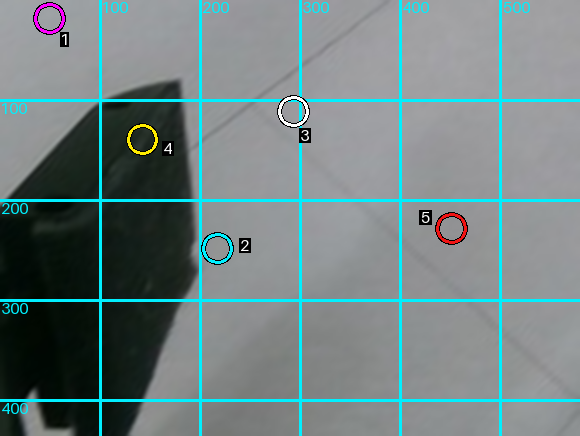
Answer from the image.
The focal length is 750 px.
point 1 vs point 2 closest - point 2
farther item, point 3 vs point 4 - point 3
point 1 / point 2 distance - 73 millimeters
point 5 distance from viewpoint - 152 millimeters
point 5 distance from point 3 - 44 millimeters
